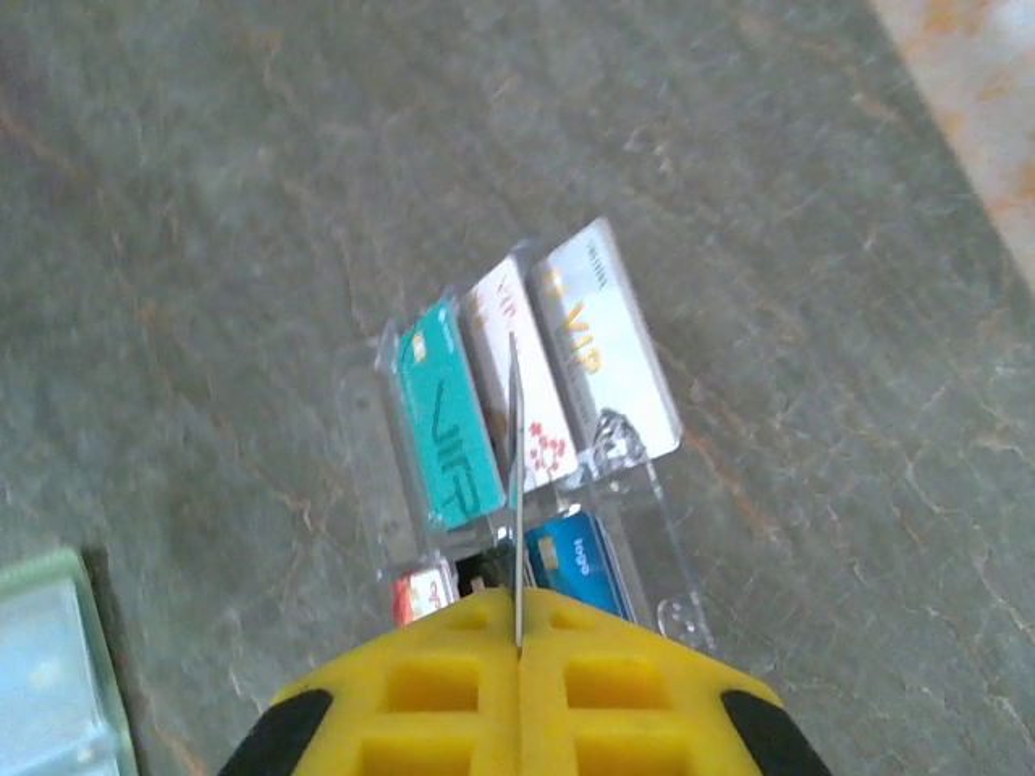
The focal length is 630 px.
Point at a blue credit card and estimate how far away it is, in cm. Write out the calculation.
Pixel: (443, 411)
Endpoints: (417, 321), (473, 518)
Size in the image = √((473 − 417)² + (518 − 321)²) = 205 px
Physical size ≈ 8.7 cm
Distance from the camera = focal length × physical size ÷ size in the image = 630 × 8.7 ÷ 205 = 26.7 cm
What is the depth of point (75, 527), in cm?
27.1
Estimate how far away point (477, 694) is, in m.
0.067
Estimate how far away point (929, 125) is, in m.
0.438
